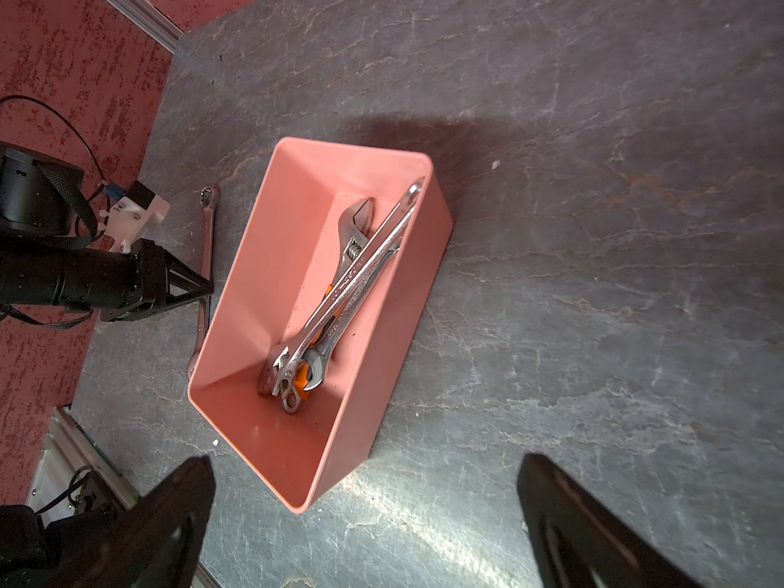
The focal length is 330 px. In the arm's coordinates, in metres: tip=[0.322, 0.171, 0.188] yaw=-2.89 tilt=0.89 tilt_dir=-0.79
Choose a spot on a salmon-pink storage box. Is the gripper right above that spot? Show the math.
Salmon-pink storage box: at (272, 266)
Spot straight below the gripper: (492, 425)
Gap right in the image: about -0.184 m
Gap up in the image: about 0.131 m
Image right, in the arm's axes = (cos(yaw), sin(yaw)) = (cos(-2.89), sin(-2.89)) = (-0.969, -0.249)
Image up, in the arm's axes = (-sin(yaw), cos(yaw)) = (0.249, -0.969)
Move = gap right * image right + gap up * image up = -0.184 * (-0.969, -0.249) + 0.131 * (0.249, -0.969) = (0.211, -0.081) m
New position = tip + move = (0.322, 0.171) + (0.211, -0.081) = (0.533, 0.090) m
Length of the move = sqrt(0.211^2 + (-0.081)^2) = 0.226 m
Lined up (within 0.02 m)? 0.226 >= 0.02, so no
